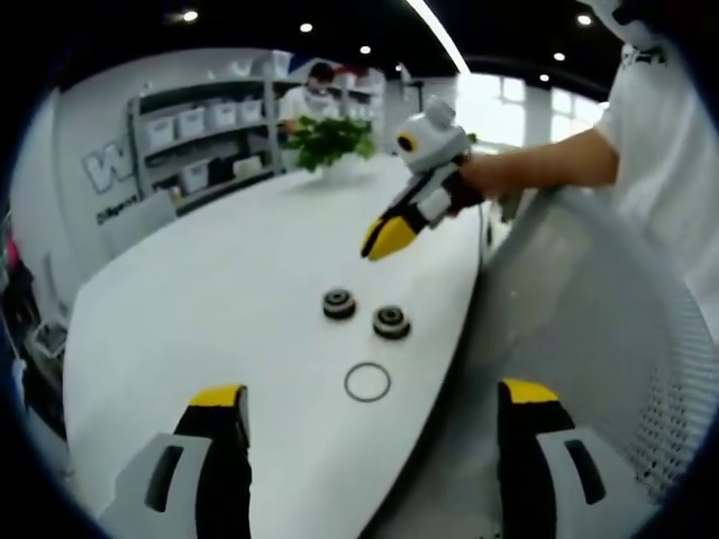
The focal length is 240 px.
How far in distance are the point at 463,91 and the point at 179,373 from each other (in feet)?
18.548

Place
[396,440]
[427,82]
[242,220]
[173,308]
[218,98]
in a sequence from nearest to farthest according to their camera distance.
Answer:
[396,440] < [173,308] < [242,220] < [218,98] < [427,82]

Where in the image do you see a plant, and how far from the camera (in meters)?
(331,139), 0.778 meters

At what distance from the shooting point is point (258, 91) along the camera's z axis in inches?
76.89

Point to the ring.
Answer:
(367, 383)

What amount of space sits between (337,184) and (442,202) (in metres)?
0.776

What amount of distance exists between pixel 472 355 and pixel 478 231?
0.333 metres

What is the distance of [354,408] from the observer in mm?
195

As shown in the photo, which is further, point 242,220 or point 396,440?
point 242,220

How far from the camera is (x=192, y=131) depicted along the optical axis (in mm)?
1374

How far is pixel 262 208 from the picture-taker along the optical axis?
73.7cm

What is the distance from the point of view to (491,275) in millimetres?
334

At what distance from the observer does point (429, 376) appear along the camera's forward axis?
8.57 inches

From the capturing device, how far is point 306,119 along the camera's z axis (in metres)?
0.782

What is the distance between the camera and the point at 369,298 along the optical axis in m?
0.323

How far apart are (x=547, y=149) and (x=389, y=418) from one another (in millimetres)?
357

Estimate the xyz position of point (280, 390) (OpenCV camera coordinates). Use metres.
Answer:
(-0.088, 0.115, 0.209)

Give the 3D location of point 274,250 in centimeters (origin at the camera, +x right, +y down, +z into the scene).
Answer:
(-18.8, -5.0, 45.7)

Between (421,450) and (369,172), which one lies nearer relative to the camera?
(421,450)
